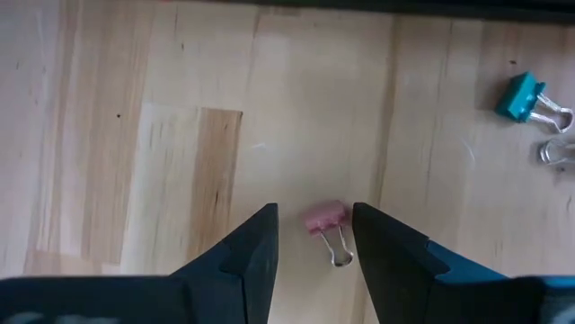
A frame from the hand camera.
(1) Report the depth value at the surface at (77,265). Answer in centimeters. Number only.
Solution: 12.4
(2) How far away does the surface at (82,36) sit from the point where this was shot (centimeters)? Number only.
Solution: 12.7
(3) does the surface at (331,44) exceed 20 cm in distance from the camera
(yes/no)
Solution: no
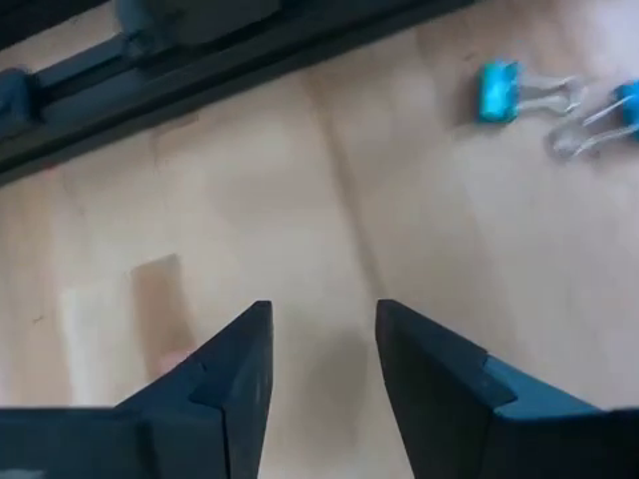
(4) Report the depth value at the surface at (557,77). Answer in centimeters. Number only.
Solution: 12.2
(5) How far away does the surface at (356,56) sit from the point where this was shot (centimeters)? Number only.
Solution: 13.3
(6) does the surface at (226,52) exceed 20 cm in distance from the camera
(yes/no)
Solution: no
